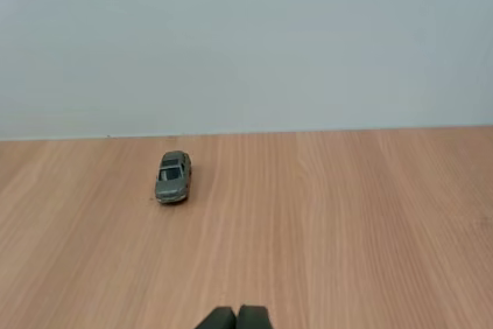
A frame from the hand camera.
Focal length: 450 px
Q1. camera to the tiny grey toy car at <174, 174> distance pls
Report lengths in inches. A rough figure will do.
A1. 15in

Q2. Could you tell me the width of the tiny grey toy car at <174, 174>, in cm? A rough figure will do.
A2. 3cm

